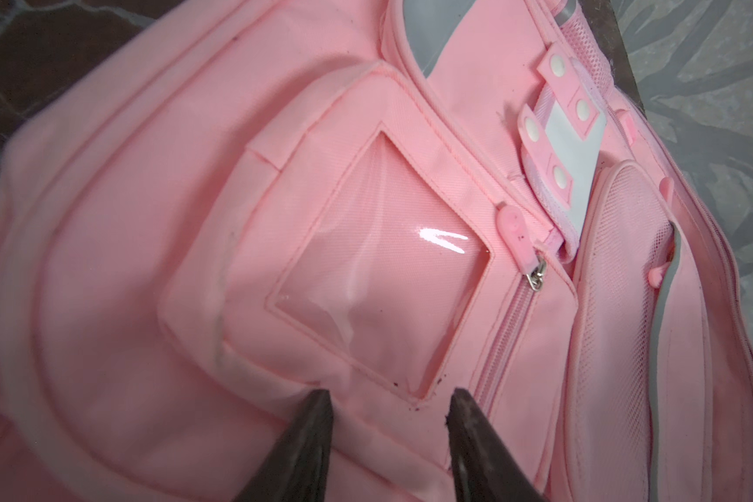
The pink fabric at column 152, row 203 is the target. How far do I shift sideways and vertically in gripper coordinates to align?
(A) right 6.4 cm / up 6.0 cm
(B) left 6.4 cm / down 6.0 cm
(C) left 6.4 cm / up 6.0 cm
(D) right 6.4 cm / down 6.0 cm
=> C
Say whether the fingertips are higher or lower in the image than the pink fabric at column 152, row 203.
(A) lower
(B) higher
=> A
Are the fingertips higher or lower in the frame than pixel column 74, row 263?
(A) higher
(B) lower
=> B
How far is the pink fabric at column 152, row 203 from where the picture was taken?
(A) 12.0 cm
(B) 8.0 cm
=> B
